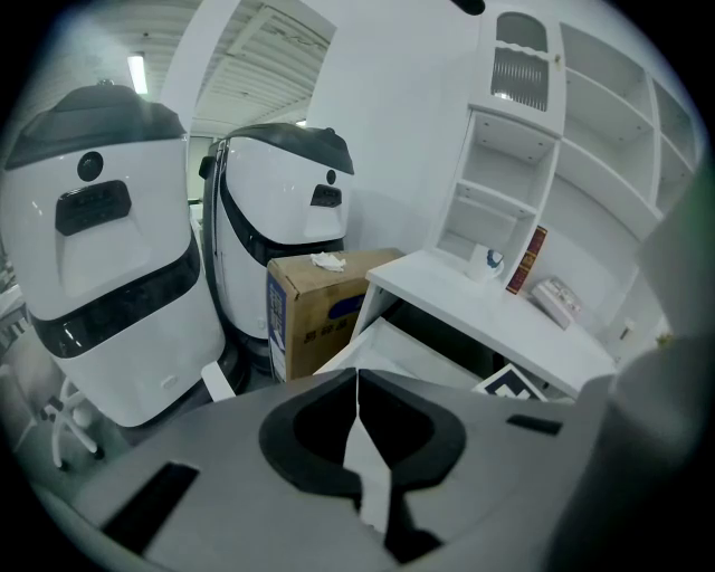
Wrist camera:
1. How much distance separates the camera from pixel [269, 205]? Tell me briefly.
Measured from the camera, pixel [269, 205] is 46.2 centimeters away.
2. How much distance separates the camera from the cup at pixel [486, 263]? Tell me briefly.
Measured from the camera, the cup at pixel [486, 263] is 36.6 centimeters away.
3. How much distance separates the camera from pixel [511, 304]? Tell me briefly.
Measured from the camera, pixel [511, 304] is 33.9 centimeters away.
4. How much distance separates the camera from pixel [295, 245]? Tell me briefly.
Measured from the camera, pixel [295, 245] is 57.7 centimeters away.
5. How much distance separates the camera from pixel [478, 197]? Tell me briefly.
Measured from the camera, pixel [478, 197] is 50.0 centimeters away.
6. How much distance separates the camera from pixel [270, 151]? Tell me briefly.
Measured from the camera, pixel [270, 151] is 38.8 centimeters away.
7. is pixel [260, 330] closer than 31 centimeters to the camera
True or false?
false
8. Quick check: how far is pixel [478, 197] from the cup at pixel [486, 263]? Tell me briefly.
The direct distance between pixel [478, 197] and the cup at pixel [486, 263] works out to 32.2 centimeters.
